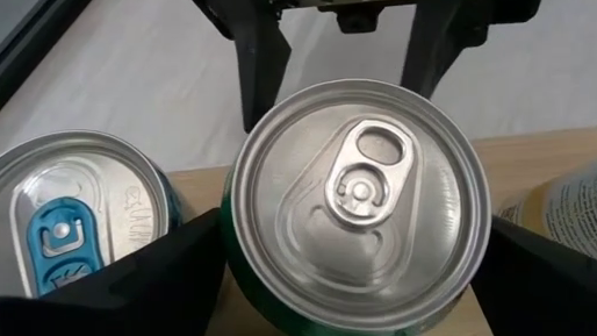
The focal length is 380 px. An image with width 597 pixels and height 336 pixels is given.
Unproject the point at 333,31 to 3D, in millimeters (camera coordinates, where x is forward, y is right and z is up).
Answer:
(328, 31, 120)

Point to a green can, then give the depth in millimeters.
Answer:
(359, 198), 81 millimeters

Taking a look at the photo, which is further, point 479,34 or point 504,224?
point 479,34

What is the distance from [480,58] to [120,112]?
0.305 m

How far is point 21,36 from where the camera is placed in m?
0.288

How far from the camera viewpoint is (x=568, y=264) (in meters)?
0.070

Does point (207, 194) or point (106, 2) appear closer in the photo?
point (207, 194)

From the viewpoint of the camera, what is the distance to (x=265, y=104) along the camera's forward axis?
0.189m

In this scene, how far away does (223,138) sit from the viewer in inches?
11.33

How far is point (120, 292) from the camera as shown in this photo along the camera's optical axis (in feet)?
0.198

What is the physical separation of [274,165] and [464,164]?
42 millimetres

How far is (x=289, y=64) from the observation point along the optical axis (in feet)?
1.032

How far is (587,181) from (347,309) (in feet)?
0.532

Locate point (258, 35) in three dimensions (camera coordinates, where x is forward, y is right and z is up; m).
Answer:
(0.186, -0.020, 0.066)

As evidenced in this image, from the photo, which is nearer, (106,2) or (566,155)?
(566,155)

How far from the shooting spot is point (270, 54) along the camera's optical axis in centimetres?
19.4

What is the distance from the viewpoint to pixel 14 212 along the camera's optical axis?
85 millimetres

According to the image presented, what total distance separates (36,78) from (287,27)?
8.24 inches

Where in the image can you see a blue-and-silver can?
(59, 233)
